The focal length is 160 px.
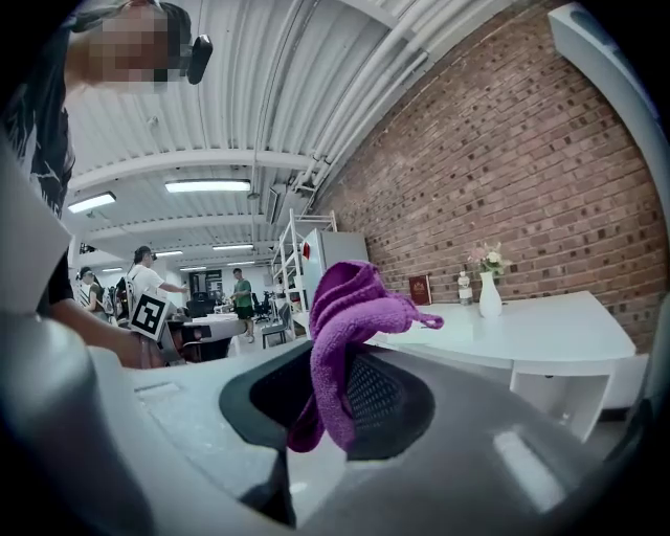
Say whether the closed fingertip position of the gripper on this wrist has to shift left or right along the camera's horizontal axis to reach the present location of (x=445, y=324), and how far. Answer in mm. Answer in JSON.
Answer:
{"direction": "right", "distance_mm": 549}

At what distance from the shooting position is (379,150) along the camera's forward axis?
1367 millimetres

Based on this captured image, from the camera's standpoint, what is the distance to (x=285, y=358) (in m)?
0.074

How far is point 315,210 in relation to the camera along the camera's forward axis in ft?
9.648

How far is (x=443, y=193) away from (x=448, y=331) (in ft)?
2.971

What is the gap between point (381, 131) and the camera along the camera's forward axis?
129.2 cm

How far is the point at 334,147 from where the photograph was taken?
159.3 centimetres

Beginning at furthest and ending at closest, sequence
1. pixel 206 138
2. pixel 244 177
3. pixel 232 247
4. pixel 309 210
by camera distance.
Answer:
pixel 232 247, pixel 309 210, pixel 244 177, pixel 206 138

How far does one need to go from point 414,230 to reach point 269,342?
2.903 meters

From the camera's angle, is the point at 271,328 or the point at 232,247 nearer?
the point at 271,328

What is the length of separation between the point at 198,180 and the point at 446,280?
276.6 centimetres

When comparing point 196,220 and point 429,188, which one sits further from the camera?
point 196,220

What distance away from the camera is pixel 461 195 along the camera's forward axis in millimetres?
799

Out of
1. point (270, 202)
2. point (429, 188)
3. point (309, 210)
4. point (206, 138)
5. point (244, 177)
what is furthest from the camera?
point (309, 210)

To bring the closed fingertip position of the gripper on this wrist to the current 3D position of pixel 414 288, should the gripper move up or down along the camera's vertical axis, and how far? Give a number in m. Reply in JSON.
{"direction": "down", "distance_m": 0.144}

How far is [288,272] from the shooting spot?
9.184 ft

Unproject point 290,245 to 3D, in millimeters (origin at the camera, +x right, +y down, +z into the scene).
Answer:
(-717, -323, 2778)

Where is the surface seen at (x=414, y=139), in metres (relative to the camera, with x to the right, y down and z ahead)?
(0.686, -1.017, 1.012)

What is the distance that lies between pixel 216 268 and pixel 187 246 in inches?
43.50

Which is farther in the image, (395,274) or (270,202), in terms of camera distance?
(270,202)

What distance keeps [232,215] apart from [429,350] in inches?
164.94

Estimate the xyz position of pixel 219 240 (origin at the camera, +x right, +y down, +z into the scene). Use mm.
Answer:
(-3282, -686, 4093)

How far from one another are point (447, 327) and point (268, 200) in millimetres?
3200

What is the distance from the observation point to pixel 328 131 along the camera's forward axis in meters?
1.349

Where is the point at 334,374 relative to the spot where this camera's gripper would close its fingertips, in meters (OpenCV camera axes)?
(0.009, 0.014, -0.022)

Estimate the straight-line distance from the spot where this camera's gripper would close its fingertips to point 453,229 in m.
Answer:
1.164

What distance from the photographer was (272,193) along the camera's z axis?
2.498 metres
